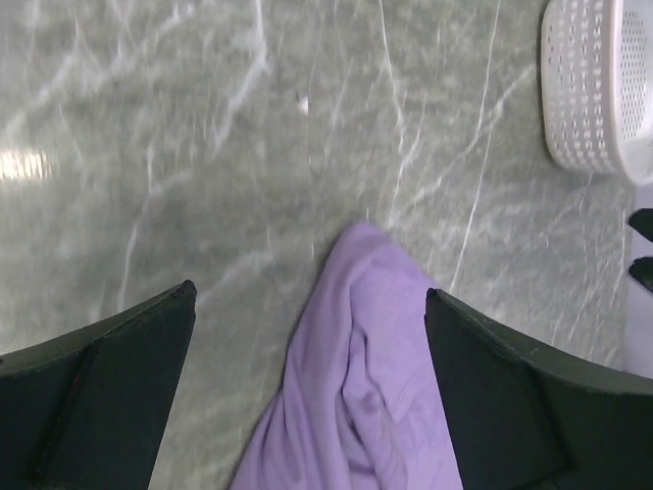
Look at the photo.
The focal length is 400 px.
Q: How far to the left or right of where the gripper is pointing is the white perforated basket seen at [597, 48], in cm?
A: 25.5 to the right
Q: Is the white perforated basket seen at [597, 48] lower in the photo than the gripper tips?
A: no
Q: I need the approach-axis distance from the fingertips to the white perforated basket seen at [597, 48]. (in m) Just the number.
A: 0.298
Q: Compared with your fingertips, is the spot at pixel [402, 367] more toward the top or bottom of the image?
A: bottom
